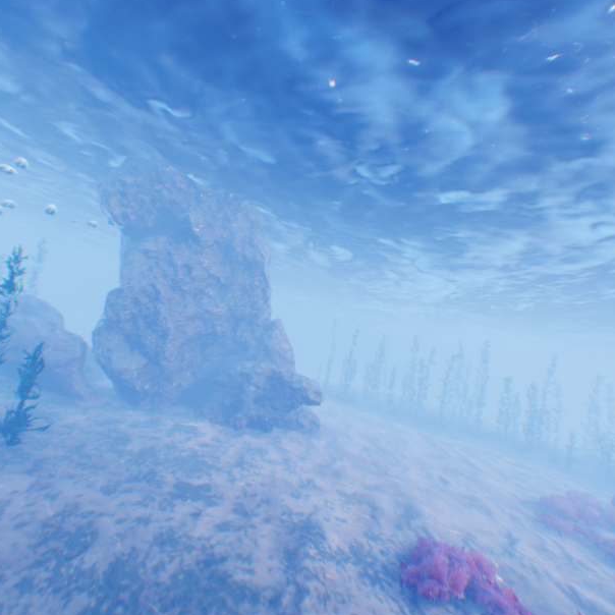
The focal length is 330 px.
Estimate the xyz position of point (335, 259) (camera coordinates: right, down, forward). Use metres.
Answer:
(2.51, -4.41, 29.53)

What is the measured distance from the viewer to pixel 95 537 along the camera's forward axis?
6.81 m

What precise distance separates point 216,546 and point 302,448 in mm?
8131

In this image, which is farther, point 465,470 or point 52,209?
point 465,470

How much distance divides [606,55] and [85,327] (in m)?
56.6

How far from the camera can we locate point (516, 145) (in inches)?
433

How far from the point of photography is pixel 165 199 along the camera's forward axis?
60.3 feet

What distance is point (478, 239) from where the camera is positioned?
62.3ft

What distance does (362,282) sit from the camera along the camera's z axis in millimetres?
36452

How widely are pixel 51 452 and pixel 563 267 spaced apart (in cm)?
2655

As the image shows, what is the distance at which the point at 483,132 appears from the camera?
35.3ft

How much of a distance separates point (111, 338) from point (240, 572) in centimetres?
1270

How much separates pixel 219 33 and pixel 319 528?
45.9 ft

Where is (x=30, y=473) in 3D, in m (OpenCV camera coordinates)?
(-7.09, 4.24, 8.29)

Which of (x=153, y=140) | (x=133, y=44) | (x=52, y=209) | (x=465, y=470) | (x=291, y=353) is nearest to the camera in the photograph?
(x=133, y=44)

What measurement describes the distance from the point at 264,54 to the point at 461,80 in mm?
5725

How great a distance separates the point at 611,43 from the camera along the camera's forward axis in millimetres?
7322

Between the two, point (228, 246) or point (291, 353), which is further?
point (291, 353)

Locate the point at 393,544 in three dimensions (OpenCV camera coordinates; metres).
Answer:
(2.29, 6.32, 8.85)

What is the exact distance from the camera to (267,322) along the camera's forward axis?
2141 centimetres

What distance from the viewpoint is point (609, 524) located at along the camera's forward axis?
13978 mm

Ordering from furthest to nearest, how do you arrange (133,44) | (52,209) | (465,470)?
(465,470)
(52,209)
(133,44)

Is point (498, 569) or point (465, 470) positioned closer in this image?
point (498, 569)
